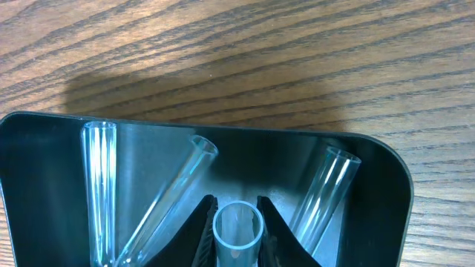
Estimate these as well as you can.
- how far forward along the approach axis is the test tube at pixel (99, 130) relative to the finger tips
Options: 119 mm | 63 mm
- 63 mm
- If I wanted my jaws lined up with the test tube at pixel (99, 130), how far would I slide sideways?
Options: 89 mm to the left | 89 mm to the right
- 89 mm to the left
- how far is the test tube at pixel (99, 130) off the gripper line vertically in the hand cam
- 3 mm up.
